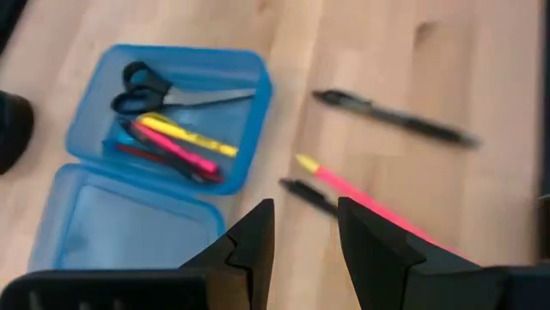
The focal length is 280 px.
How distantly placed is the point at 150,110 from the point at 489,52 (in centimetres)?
32.7

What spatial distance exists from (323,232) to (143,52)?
0.274 m

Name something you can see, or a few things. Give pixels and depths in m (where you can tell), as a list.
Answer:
- black pen [302, 194]: 0.235 m
- pink pen [369, 205]

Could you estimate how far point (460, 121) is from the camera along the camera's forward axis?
219 mm

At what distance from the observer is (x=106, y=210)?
0.985 ft

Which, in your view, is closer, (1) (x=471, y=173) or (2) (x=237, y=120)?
(1) (x=471, y=173)

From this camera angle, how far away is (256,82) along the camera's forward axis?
0.280m

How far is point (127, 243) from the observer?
0.926 ft

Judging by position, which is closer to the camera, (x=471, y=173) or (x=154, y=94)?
(x=471, y=173)

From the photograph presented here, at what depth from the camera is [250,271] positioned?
60 mm

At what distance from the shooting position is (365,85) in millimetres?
252

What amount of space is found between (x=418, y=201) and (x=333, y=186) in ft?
0.215

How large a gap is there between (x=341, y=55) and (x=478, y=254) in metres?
0.199

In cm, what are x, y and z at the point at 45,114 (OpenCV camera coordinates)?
(-32.3, -6.1, 38.5)

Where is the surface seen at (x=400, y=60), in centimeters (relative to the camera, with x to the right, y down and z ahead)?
(11.0, -8.8, 24.9)

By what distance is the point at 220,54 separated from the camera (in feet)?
0.904

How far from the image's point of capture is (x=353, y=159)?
237 mm

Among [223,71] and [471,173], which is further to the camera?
[223,71]
